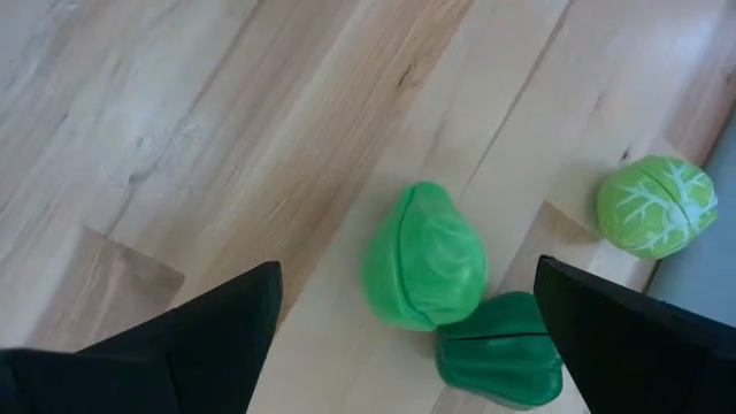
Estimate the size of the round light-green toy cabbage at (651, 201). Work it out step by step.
True size ≈ 4.5 cm
Edges: (620, 170), (691, 241)
Apparent size = √((691 − 620)² + (241 − 170)²) = 100 px
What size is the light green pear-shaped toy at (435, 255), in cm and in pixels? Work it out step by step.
True size ≈ 4.9 cm
Edges: (389, 324), (462, 216)
Apparent size = √((462 − 389)² + (324 − 216)²) = 130 px
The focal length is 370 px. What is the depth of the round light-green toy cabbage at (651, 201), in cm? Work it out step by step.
Depth = focal length × true size ÷ apparent size = 370 × 4.5 ÷ 100 = 16.6 cm
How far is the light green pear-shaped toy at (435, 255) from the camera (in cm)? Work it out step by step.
Depth = focal length × true size ÷ apparent size = 370 × 4.9 ÷ 130 = 13.9 cm
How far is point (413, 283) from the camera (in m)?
0.131
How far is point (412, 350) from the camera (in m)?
0.180
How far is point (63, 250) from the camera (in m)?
0.137
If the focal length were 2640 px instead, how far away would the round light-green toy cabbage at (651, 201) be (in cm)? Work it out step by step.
Depth = focal length × true size ÷ apparent size = 2640 × 4.5 ÷ 100 = 118.8 cm
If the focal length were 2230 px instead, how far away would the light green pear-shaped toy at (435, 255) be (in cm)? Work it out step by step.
Depth = focal length × true size ÷ apparent size = 2230 × 4.9 ÷ 130 = 84.1 cm
